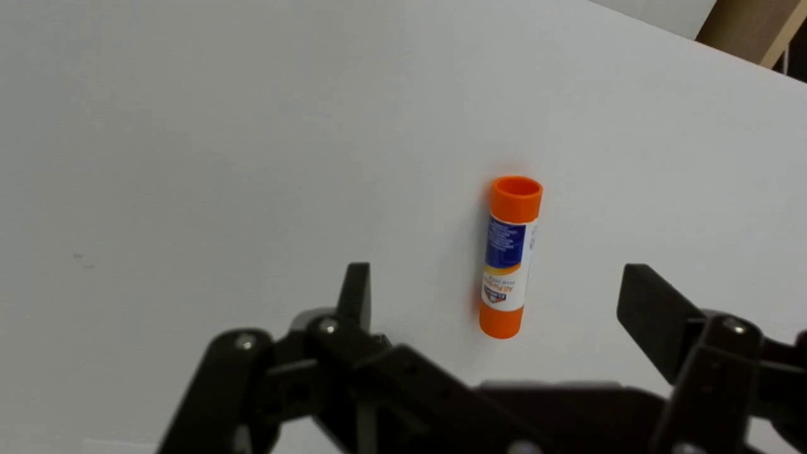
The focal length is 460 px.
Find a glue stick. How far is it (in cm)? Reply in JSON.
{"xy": [517, 193], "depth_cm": 26.2}
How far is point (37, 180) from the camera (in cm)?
23.5
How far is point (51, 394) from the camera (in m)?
0.307
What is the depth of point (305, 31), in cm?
21.5
